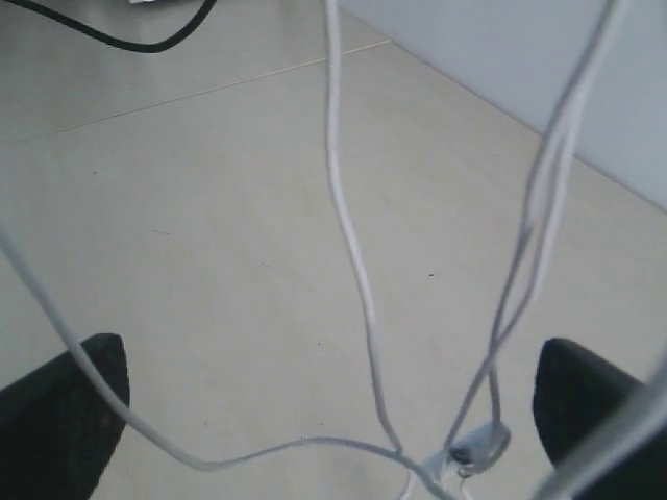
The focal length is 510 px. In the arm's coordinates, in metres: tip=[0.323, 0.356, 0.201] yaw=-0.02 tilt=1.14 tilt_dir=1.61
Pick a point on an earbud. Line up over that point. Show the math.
Earbud: at (476, 449)
Spot straight below the gripper: below the picture
Offset right in the picture: about 0.071 m
Offset up in the picture: about 0.077 m
Picture right, in the arm's axes = (cos(yaw), sin(yaw)) = (cos(-0.02), sin(-0.02)) = (1.000, -0.020)
Picture up, in the arm's axes = (-sin(yaw), cos(yaw)) = (0.020, 1.000)
Move = offset right * picture right + offset up * picture up = 0.071 * (1.000, -0.020) + 0.077 * (0.020, 1.000) = (0.073, 0.076) m
Goal = tip + move = (0.323, 0.356) + (0.073, 0.076) = (0.396, 0.432) m
Distance to move = sqrt(0.073^2 + 0.076^2) = 0.105 m
Lined up to begin with (within 0.02 m)? 0.105 >= 0.02, so no
